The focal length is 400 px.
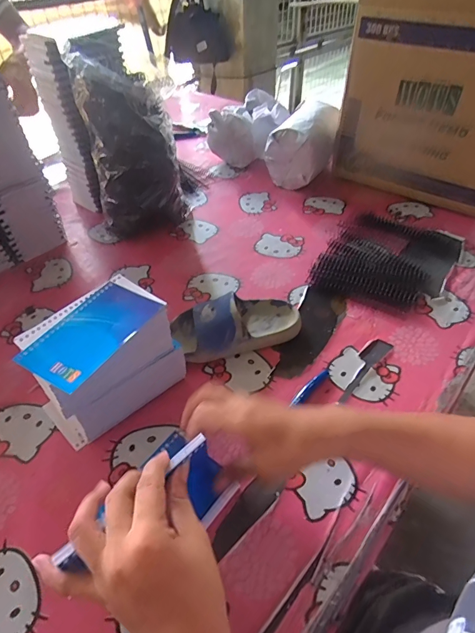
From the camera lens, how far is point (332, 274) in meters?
0.602

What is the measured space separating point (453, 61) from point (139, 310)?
63.9 centimetres

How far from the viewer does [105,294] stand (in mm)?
434

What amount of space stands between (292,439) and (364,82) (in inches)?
26.26

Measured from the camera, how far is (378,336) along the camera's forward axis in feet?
1.752

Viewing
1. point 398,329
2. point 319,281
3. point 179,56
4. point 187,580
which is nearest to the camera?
point 187,580

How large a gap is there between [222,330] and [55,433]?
0.221 m

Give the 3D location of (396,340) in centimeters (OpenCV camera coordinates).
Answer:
(21.1, 3.2, 52.9)

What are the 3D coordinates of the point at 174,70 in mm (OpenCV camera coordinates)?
(-345, -1338, 2166)

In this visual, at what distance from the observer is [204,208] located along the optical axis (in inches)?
31.04

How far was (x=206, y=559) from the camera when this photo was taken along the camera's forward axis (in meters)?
0.265

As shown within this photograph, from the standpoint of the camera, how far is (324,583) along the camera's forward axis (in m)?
0.336

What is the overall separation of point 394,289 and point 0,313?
578 millimetres

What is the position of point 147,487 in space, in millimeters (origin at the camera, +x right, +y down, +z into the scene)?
(-62, 118, 275)

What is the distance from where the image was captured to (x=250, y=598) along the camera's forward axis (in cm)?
33.2

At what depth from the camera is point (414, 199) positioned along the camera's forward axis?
769 millimetres

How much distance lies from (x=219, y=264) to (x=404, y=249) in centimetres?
30.8

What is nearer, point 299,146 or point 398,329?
point 398,329

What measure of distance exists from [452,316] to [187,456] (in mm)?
430

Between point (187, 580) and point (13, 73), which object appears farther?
point (13, 73)

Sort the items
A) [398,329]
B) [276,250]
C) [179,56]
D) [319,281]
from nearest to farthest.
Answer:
1. [398,329]
2. [319,281]
3. [276,250]
4. [179,56]

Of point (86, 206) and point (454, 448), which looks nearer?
point (454, 448)

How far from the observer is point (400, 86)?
678 mm
